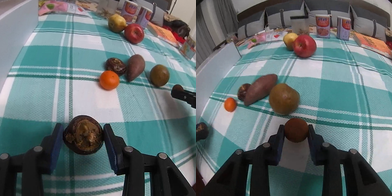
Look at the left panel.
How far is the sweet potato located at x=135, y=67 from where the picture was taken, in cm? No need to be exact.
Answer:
21 cm
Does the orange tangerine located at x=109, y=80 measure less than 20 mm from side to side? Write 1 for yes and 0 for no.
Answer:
0
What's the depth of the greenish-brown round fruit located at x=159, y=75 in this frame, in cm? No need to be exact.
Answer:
21 cm
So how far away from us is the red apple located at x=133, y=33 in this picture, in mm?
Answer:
302 mm
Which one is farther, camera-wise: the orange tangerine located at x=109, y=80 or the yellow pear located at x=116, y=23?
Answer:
The yellow pear
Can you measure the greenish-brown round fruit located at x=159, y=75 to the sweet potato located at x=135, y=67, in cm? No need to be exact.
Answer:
6 cm
